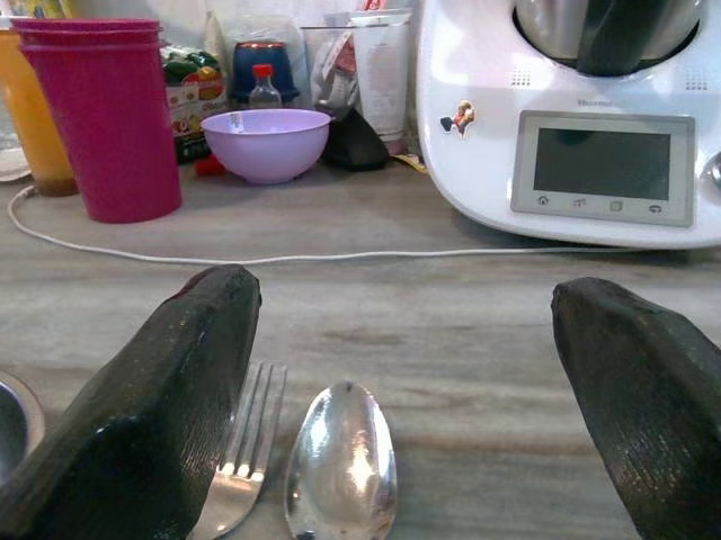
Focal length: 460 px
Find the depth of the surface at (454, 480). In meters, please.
It's roughly 0.176 meters from the lens.

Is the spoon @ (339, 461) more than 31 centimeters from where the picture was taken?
no

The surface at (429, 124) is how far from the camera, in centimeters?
Depth: 37.5 centimeters.

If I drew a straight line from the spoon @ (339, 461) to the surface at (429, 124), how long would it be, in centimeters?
My estimate is 28.8 centimeters.

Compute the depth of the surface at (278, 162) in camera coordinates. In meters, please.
Estimated at 0.475 meters.

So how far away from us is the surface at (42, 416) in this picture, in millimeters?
About 165 millimeters from the camera.

